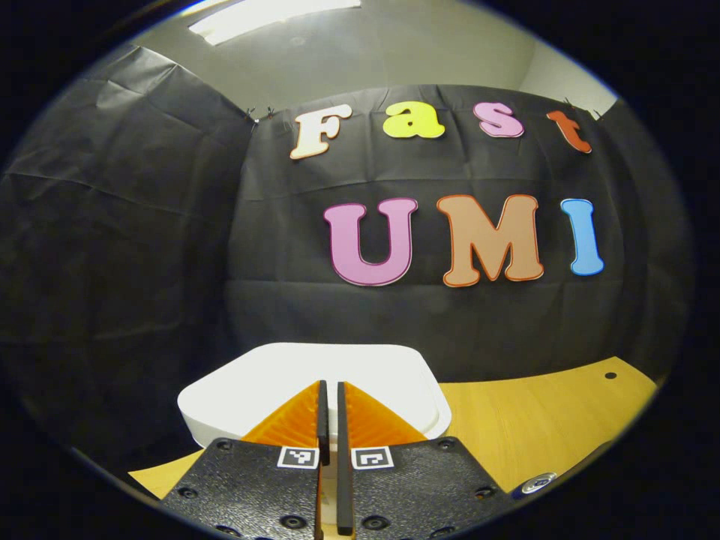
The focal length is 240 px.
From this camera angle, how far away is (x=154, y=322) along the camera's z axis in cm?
43.8

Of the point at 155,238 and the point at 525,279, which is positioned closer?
the point at 155,238

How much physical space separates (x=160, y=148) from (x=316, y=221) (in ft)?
1.97

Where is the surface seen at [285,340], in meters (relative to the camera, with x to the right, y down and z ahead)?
(-0.269, 0.294, 0.806)

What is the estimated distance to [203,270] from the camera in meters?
0.67

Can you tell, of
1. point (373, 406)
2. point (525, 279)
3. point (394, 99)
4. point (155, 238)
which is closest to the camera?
point (373, 406)

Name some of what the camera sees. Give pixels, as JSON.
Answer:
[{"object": "white bin", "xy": [260, 382]}]

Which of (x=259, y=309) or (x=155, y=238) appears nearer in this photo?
(x=155, y=238)

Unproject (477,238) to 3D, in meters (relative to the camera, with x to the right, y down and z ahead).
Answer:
(0.359, -0.106, 0.656)

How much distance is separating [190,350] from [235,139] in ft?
3.16

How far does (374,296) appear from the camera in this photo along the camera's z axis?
29.24 inches

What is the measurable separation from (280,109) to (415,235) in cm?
103.2

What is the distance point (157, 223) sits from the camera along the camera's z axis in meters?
0.45

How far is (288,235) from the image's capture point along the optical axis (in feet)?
2.71

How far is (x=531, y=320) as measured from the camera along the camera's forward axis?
0.60 meters

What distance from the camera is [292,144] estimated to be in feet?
2.78

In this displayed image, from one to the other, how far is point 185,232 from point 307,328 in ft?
1.81

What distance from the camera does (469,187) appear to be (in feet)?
2.16
